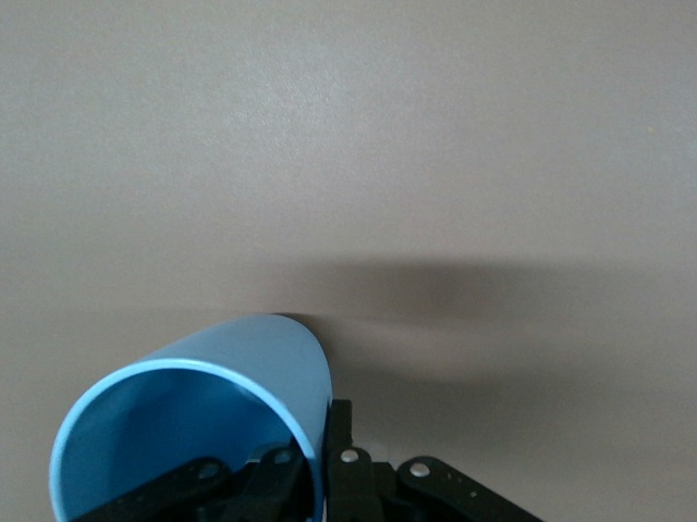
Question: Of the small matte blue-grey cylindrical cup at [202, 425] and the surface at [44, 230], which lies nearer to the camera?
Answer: the small matte blue-grey cylindrical cup at [202, 425]

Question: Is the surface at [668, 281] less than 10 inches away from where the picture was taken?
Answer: yes

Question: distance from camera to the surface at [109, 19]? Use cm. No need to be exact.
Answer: 19 centimetres

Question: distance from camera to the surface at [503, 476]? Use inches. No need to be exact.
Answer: 9 inches

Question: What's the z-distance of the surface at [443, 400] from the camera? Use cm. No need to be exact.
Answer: 22 centimetres

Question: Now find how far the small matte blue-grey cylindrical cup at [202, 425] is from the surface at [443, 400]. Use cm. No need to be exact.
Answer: 12 centimetres

